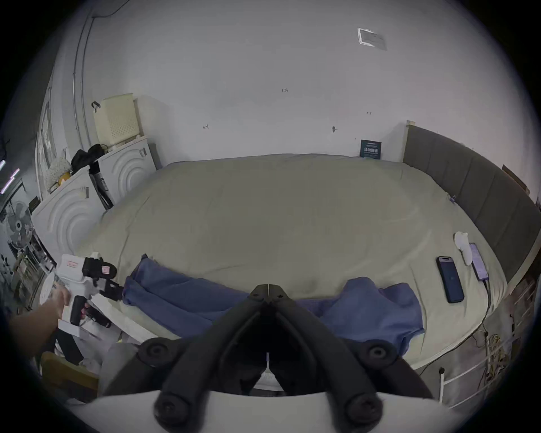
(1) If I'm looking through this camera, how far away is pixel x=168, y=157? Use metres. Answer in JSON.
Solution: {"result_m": 1.290}
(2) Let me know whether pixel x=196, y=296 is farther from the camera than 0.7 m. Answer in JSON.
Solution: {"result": false}
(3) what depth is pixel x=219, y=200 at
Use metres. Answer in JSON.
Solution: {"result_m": 0.597}
